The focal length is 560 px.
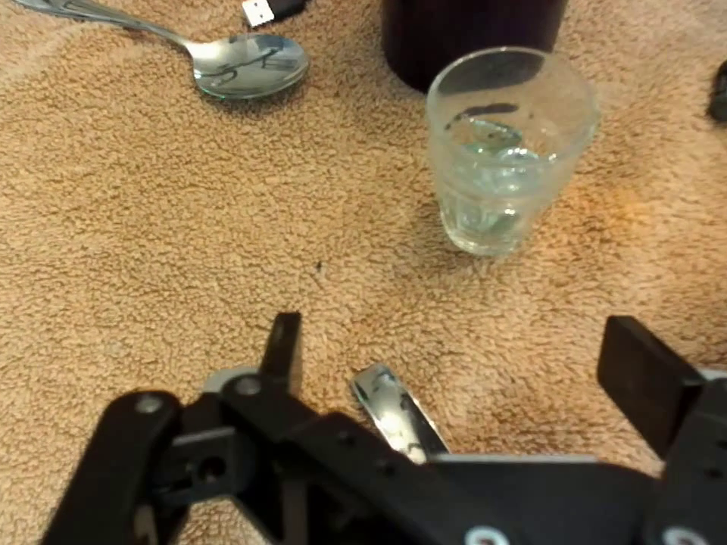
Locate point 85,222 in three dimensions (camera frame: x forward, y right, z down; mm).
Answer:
(233, -118, -21)

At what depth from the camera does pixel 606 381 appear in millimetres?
158

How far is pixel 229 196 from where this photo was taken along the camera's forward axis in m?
0.236

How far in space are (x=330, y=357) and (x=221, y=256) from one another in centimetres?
6.2

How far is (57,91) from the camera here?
0.265 m

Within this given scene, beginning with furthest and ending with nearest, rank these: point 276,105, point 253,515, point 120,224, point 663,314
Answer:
1. point 276,105
2. point 120,224
3. point 663,314
4. point 253,515

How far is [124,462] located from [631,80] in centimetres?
25.4

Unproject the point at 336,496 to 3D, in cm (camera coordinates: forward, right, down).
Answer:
(8.4, -0.4, 3.4)

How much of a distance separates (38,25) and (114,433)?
28.1 cm

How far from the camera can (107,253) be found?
0.738ft

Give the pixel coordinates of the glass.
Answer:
(506, 158)

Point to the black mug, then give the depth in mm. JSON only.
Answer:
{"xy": [460, 26], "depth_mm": 220}

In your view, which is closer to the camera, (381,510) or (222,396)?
(381,510)

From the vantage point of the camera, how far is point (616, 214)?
0.722 ft

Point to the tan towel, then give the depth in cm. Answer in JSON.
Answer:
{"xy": [143, 226], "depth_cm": 22.9}

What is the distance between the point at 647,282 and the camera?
209mm

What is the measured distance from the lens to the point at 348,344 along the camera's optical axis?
0.203m

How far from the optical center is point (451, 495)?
0.251 ft

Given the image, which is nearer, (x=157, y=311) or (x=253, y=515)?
(x=253, y=515)

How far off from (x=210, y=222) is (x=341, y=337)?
0.249 feet
